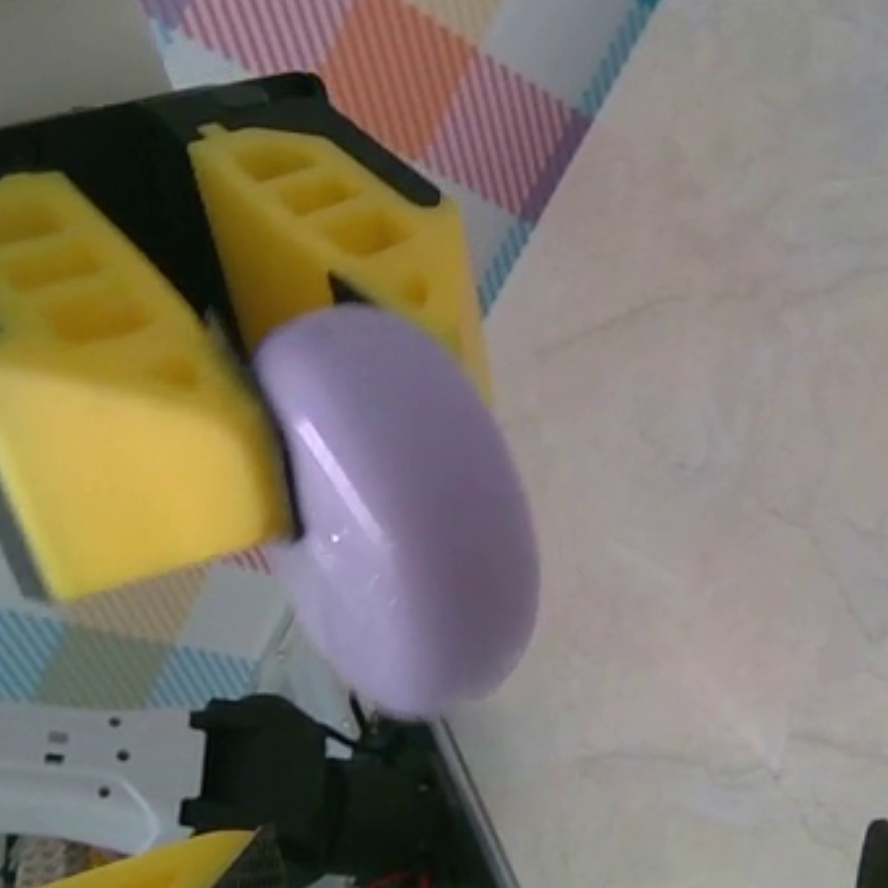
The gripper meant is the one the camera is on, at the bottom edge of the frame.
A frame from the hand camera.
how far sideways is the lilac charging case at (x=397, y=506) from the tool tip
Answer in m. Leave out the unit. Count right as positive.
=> -0.017
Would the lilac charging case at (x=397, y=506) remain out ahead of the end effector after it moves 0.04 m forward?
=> No
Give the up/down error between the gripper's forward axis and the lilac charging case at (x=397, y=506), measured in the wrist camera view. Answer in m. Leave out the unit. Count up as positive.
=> 0.026
